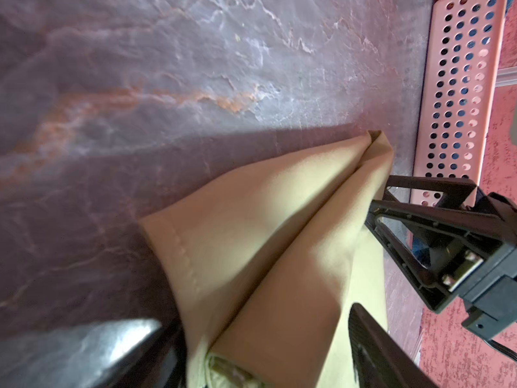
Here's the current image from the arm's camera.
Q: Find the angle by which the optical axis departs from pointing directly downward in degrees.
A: 43°
